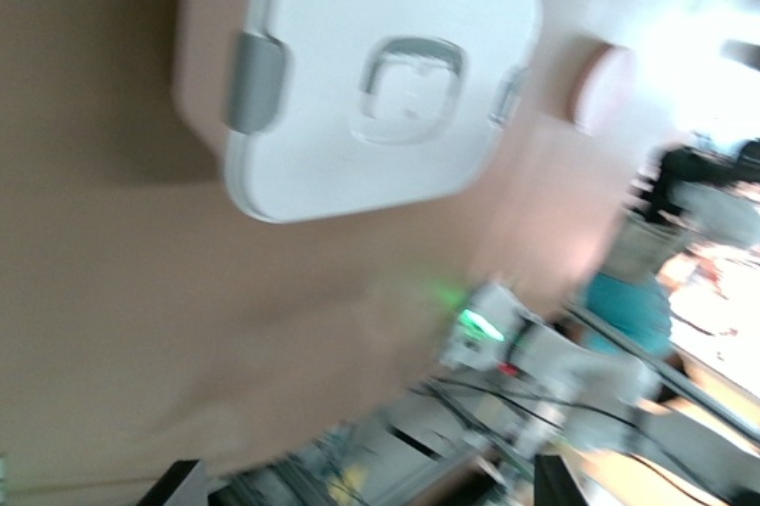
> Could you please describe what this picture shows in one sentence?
A blurry, tilted view shows a large white plastic container or lid with grey latches against a beige surface, with a pale robot-like device with a glowing green light, cables, metal bars and some cluttered items at the lower right.
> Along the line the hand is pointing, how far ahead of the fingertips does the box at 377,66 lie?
Around 292 millimeters to go.
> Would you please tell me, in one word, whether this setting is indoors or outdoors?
Indoors
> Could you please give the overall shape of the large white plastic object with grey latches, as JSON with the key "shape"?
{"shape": "rounded rectangle"}
